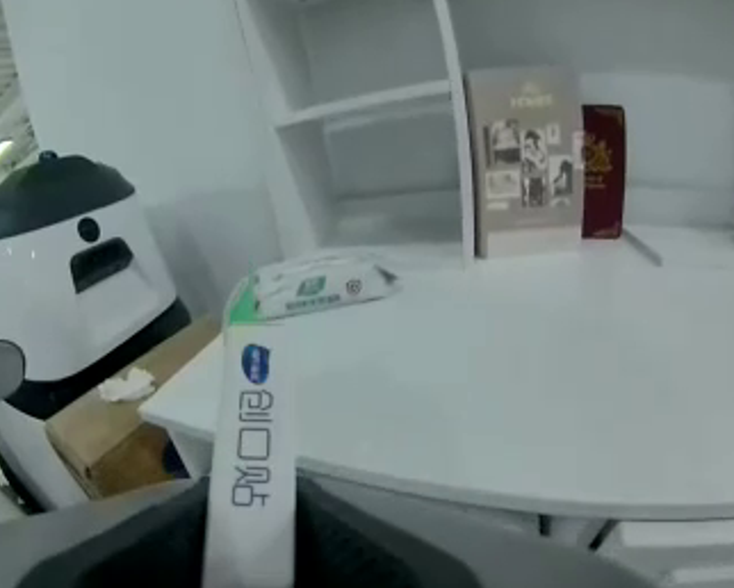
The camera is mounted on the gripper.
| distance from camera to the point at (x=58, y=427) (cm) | 33 |
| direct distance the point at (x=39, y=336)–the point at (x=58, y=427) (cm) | 22 |
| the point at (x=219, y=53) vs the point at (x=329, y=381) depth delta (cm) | 37 |
